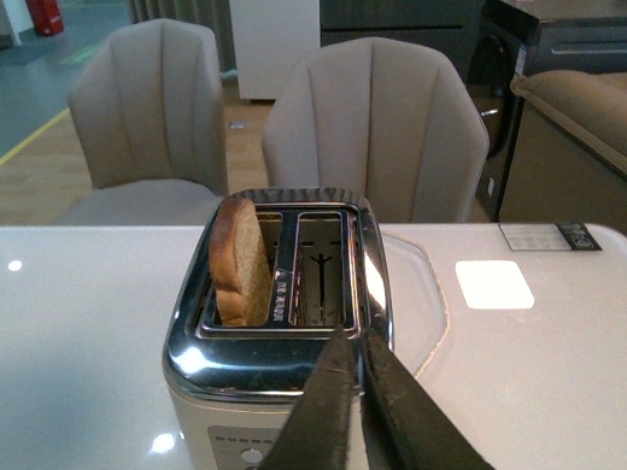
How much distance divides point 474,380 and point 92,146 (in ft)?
4.29

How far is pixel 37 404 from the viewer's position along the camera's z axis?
0.50 meters

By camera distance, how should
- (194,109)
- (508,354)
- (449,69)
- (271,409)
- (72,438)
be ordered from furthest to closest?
1. (194,109)
2. (449,69)
3. (508,354)
4. (72,438)
5. (271,409)

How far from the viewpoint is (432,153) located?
3.617ft

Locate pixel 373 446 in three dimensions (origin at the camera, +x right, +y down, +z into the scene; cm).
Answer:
(1.1, 3.9, 8.8)

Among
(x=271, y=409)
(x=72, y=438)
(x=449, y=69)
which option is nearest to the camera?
(x=271, y=409)

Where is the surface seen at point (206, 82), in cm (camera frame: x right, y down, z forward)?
(-29.2, -41.8, 131.5)

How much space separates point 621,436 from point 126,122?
1416 millimetres

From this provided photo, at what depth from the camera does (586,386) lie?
19.92 inches

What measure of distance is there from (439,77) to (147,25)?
0.84 meters

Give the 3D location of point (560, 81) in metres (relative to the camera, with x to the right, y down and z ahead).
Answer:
(0.806, -0.502, 1.560)

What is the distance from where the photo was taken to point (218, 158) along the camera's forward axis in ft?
4.66

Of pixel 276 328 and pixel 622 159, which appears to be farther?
pixel 622 159

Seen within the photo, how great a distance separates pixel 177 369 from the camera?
0.947 feet

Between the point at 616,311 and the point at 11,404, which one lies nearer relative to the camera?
the point at 11,404

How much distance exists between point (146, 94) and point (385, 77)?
2.361 feet

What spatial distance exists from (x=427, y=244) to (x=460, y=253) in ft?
0.16

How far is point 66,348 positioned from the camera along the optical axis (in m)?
0.56

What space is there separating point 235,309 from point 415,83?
88.9cm

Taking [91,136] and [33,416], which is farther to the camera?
[91,136]

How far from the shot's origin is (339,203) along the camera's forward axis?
1.444 ft

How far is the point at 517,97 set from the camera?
6.039ft

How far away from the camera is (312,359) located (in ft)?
0.94
